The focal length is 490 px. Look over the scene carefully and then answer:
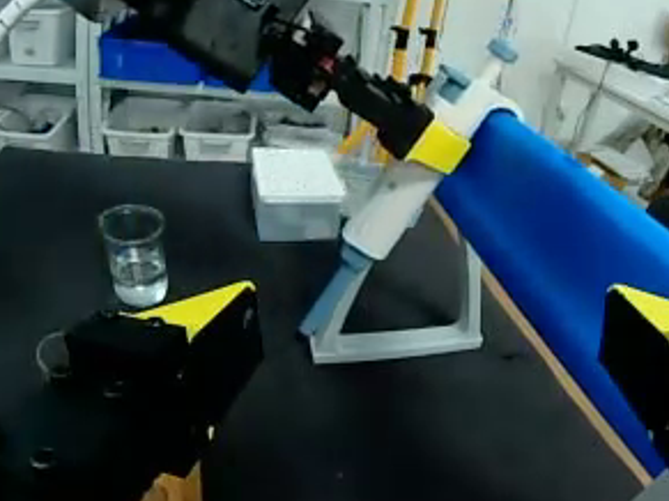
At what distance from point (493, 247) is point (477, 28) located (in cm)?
242.3

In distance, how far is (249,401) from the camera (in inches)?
15.65

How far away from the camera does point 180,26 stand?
0.194 metres

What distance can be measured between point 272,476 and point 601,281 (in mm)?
279

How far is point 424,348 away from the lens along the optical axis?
17.88 inches

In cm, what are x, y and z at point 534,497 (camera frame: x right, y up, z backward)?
(13.9, -20.5, -32.4)

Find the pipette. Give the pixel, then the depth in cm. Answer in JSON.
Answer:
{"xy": [385, 207], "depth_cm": 28.1}

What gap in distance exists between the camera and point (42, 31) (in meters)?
1.527

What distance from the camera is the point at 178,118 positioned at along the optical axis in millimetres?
2056

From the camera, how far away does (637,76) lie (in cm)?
169.6

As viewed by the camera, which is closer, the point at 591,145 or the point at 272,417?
the point at 272,417

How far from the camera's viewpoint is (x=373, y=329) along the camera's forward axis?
0.485 meters

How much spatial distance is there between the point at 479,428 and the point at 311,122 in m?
2.085

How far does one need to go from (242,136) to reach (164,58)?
442 millimetres

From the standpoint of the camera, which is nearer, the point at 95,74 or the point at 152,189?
the point at 152,189

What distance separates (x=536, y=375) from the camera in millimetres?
435

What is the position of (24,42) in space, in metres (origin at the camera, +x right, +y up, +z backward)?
(-1.306, 0.701, -1.543)

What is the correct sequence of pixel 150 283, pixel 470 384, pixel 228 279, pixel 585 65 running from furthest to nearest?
pixel 585 65, pixel 228 279, pixel 150 283, pixel 470 384
